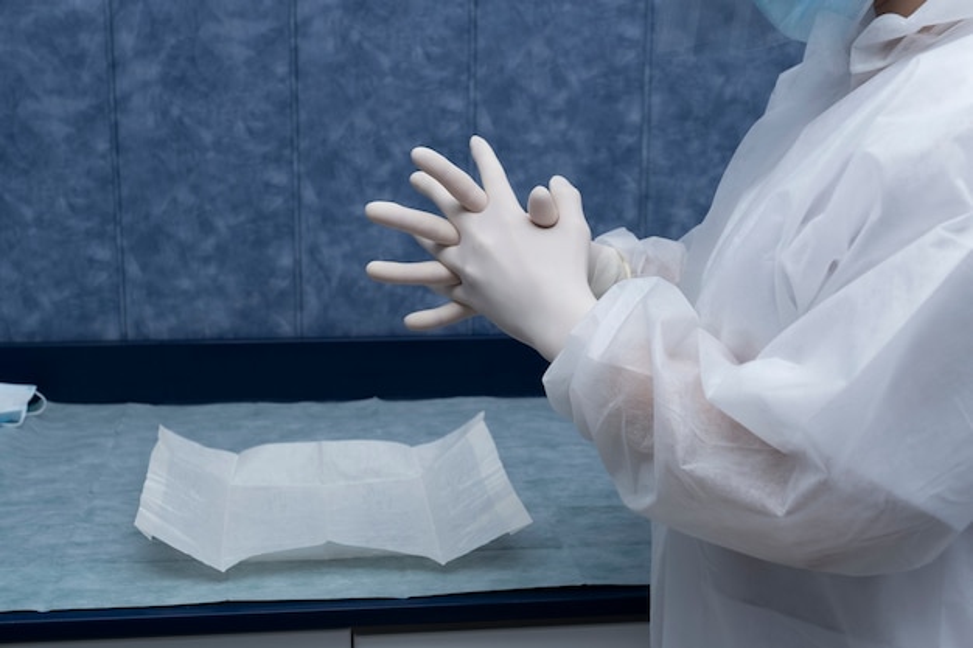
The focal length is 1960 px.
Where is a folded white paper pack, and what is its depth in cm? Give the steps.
Pixel: (328, 498)
Endpoints: (139, 507), (515, 494)
Size in the image = √((515 − 139)² + (507 − 494)²) = 376 px
Real size ≈ 33.1 cm
Distance = focal length × real size / size in the image = 1960 × 33.1 / 376 = 172.5 cm
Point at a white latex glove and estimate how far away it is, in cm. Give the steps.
Pixel: (516, 258)
Endpoints: (420, 157), (566, 339)
Size in the image = √((566 − 420)² + (339 − 157)²) = 233 px
Real size ≈ 17.1 cm
Distance = focal length × real size / size in the image = 1960 × 17.1 / 233 = 143.8 cm
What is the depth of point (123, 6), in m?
2.097
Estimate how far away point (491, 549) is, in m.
1.668
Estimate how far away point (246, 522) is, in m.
1.682
